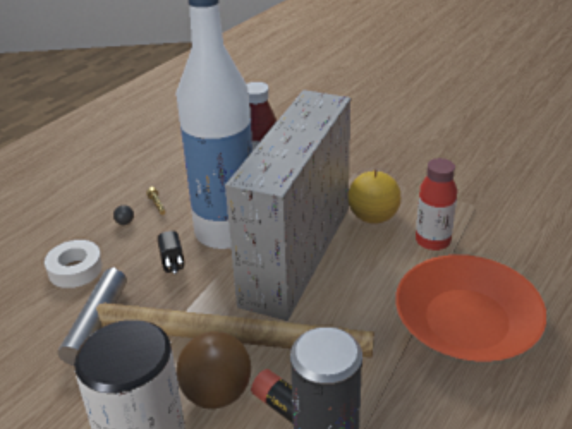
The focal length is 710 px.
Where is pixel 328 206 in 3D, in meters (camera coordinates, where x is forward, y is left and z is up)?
(0.795, -0.049, 0.009)

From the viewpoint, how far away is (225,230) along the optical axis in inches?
32.22

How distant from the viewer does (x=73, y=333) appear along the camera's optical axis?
2.296 feet

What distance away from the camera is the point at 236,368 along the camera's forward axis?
0.624 meters

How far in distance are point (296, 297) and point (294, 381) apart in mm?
218

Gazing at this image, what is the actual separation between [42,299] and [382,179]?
0.400m

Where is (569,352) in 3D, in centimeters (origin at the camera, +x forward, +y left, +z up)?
(69.3, -27.8, -13.5)

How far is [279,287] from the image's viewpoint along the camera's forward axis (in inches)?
28.05

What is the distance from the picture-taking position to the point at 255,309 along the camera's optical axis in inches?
29.37

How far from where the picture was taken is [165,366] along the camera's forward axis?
561 mm

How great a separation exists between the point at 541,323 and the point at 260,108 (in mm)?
393

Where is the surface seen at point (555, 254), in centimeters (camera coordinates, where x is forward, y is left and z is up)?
(80.7, -31.1, -4.7)

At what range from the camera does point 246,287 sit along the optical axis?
0.731 meters

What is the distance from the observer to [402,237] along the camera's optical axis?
838mm

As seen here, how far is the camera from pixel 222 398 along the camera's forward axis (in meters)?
0.624
